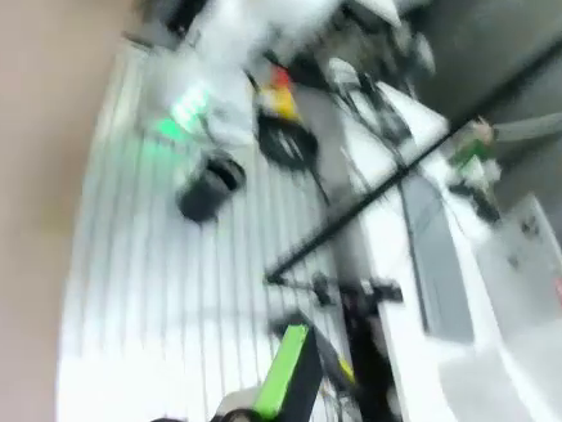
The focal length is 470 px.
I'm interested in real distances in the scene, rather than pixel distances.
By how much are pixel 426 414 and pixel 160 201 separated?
0.565 m

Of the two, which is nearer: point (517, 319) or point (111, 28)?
point (111, 28)

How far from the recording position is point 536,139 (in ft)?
8.571

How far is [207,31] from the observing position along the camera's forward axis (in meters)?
0.743

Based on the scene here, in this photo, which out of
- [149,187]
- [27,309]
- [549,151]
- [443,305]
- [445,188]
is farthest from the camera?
[549,151]

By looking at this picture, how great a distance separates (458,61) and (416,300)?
3021 millimetres

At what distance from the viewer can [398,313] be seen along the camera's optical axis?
30.80 inches

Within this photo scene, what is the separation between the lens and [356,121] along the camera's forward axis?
1069mm

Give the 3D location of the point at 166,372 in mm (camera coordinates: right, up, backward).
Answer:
(-161, -222, -607)

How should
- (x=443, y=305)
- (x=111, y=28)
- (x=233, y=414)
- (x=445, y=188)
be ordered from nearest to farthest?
(x=233, y=414)
(x=111, y=28)
(x=443, y=305)
(x=445, y=188)

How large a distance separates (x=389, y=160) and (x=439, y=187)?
0.553 feet

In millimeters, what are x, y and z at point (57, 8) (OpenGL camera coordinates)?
(-365, 317, -638)

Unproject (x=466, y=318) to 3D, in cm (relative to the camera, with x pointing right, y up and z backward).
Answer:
(37.5, -22.2, -88.3)

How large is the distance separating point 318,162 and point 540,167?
218.0 cm

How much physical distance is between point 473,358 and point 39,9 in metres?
0.788

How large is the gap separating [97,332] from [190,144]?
404 millimetres

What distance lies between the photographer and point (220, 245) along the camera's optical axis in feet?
2.591

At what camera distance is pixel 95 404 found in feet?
1.717

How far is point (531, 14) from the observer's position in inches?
110.04

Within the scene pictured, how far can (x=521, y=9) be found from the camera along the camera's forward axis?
2.872m

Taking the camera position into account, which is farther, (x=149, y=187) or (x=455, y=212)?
(x=455, y=212)

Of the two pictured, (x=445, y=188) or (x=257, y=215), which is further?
(x=445, y=188)

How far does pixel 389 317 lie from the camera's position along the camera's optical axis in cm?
76.2
